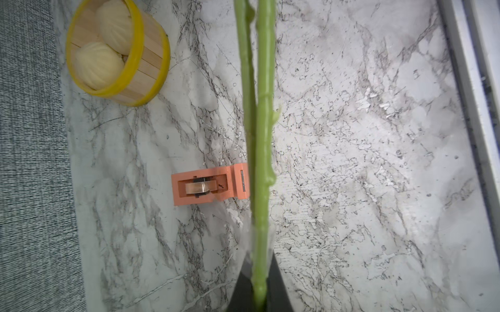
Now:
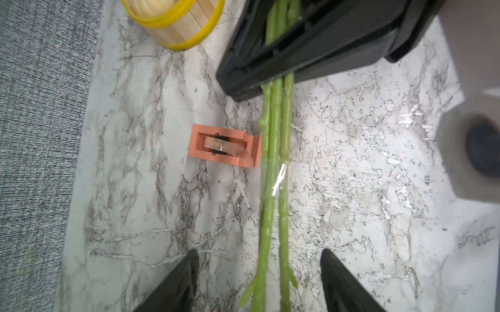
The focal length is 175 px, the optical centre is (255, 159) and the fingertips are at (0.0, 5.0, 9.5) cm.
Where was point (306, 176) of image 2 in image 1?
[290, 185]
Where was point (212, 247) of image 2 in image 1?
[225, 280]
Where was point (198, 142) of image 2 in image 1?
[180, 190]
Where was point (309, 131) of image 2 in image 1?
[281, 143]
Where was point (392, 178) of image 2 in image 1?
[367, 162]
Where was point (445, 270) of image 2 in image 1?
[441, 233]
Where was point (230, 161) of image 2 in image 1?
[215, 197]
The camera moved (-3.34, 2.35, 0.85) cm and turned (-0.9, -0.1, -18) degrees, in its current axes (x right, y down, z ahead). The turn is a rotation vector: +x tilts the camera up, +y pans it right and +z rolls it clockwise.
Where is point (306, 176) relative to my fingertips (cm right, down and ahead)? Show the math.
Match in image 1: (290, 185)
Lens distortion: small
Corrected for the turn = (290, 185) rotated by (0.9, 0.1, 18) degrees = (281, 192)
Parallax in x = 281 − 306 = -25 px
Pixels from centre = 281 − 255 = 26 px
Depth = (focal length × move right − pixels from centre × move ahead) ÷ parallax = (175 × (-3.34) − 26 × 0.85) ÷ (-25) = (-584.5 − 22.1) ÷ (-25) = -606.6 ÷ (-25) = 24.3 cm
Right of the camera = (x − centre x) × depth ÷ focal length = (306 − 255) × 24.3 ÷ 175 = 7.1 cm
Down from the camera = (y − centre y) × depth ÷ focal length = (176 − 159) × 24.3 ÷ 175 = 2.4 cm
Offset = (right, down, depth) − fingertips = (7.1, 2.4, 24.3) − (0.0, 5.0, 9.5) = (7.1, -2.6, 14.8) cm
Would the fingertips close on that exact spot? no
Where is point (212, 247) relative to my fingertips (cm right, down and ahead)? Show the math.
Match in image 1: (225, 280)
Lens distortion: small, but non-square pixels can throw off triangulation
Depth by eye ≈ 27.3 cm
Right of the camera ≈ -6.8 cm
Down from the camera ≈ 12.9 cm
Offset = (right, down, depth) − fingertips = (-6.8, 12.9, 27.3) − (0.0, 5.0, 9.5) = (-6.8, 7.9, 17.8) cm
Would the fingertips close on that exact spot? no
